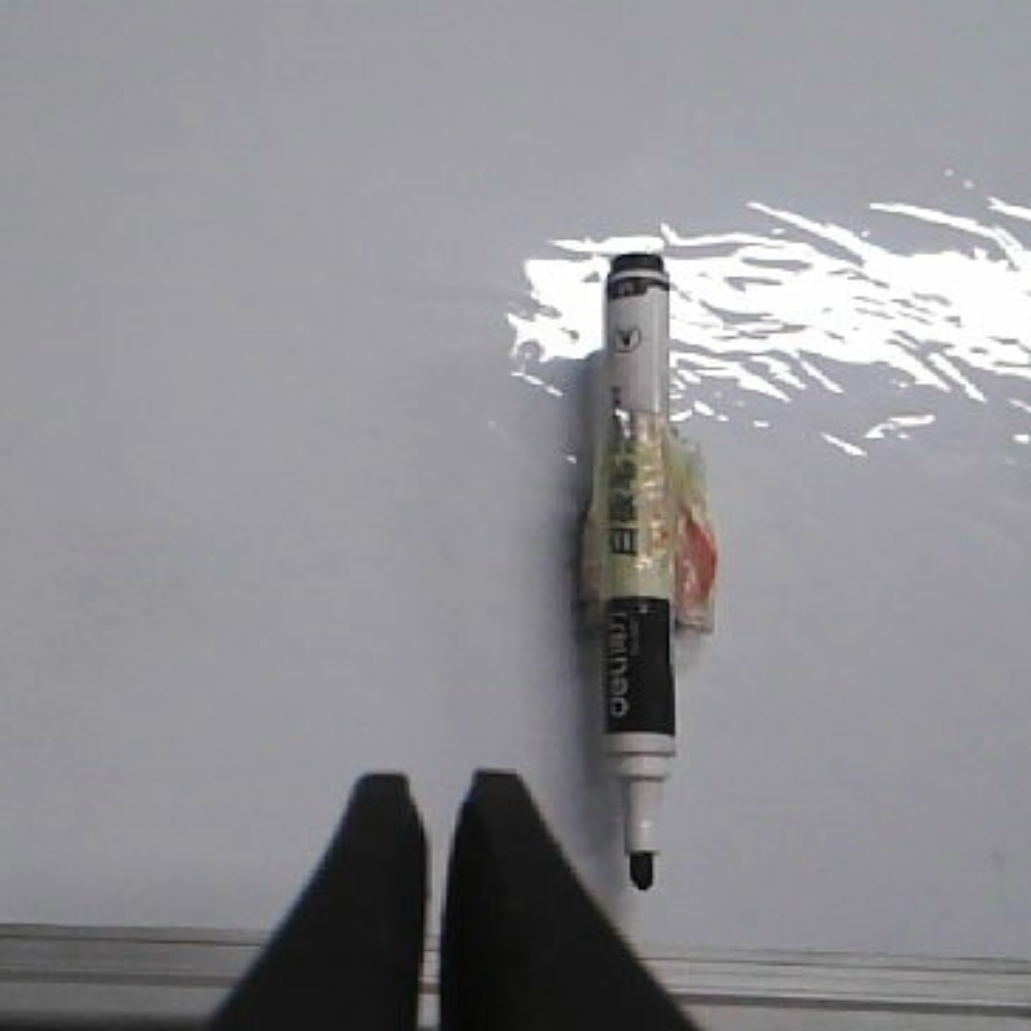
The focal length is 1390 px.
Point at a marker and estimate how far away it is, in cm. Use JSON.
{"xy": [639, 334], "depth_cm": 30.7}
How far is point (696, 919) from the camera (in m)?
0.29
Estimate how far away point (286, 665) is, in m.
0.30
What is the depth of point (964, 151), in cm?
36.0
